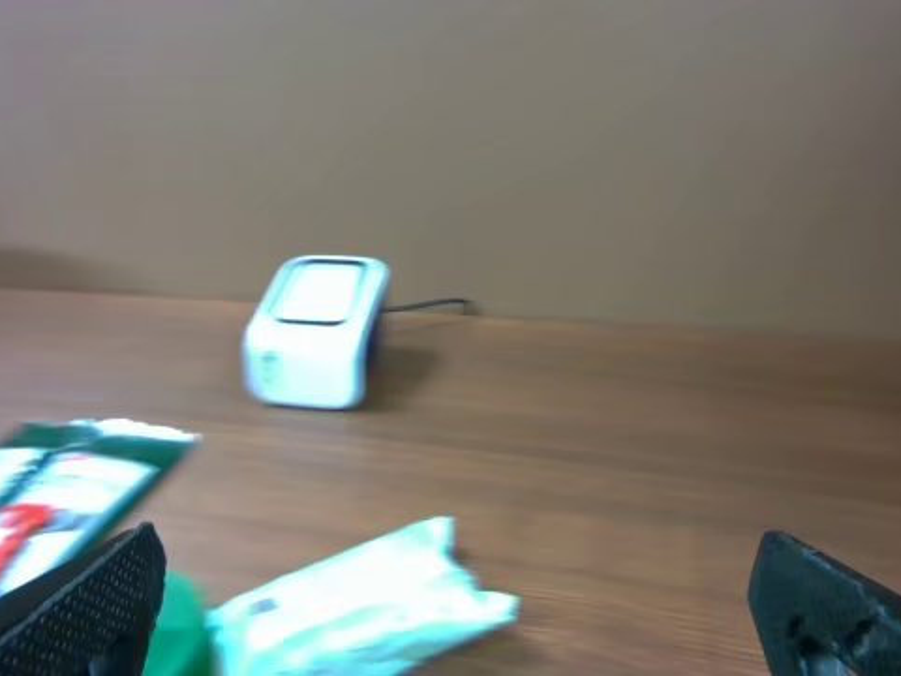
From the camera's viewpoint, does the wipes packet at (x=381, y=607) sit closer or farther than the white barcode scanner?
closer
Would a 6.1 cm gap between the fingers be wide enough for the white barcode scanner?
no
To be placed on the wipes packet, does the white barcode scanner have to go down or up in the frame?
down
Determine whether the white barcode scanner must move left or right to become horizontally centred in the image.
right
